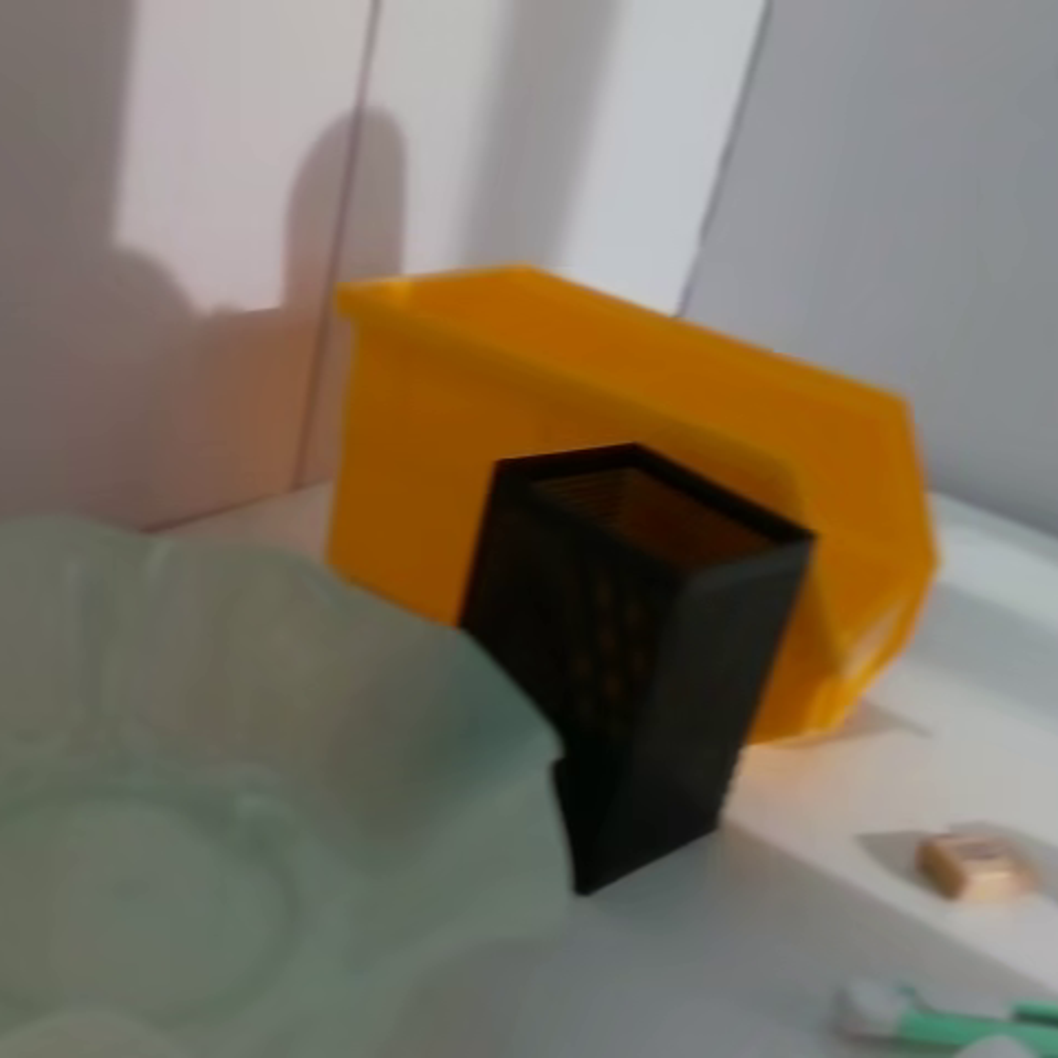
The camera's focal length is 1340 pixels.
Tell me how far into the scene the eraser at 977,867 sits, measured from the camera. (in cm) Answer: The camera is 43.1 cm from the eraser at 977,867.
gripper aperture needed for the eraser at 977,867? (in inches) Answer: Around 1.4 in, I'd say.
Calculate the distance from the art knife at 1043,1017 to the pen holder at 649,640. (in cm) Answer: Somewhere around 15.2 cm.
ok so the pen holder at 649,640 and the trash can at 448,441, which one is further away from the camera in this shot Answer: It's the trash can.
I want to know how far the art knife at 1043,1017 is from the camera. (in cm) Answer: Around 37.2 cm.
